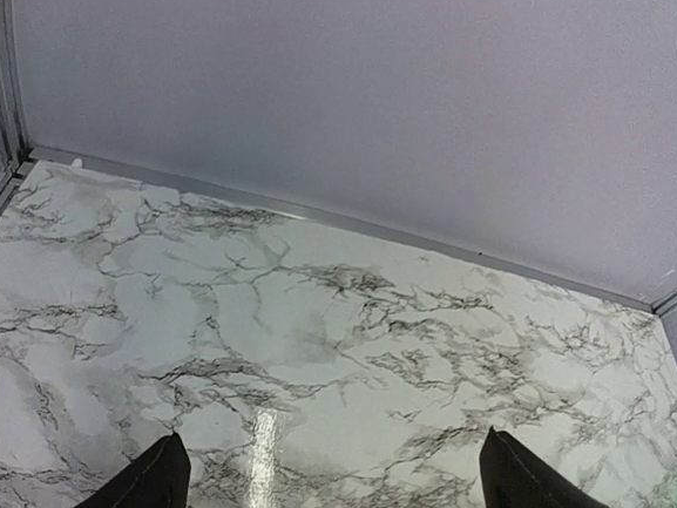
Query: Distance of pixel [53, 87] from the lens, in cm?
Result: Roughly 33.0 cm.
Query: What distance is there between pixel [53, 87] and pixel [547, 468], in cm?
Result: Roughly 49.8 cm.
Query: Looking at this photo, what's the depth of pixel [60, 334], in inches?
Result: Roughly 10.7 in.
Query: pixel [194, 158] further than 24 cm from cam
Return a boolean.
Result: True
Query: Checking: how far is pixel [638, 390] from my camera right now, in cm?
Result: Roughly 48.6 cm.
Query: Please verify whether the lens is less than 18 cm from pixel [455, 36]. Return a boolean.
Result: False
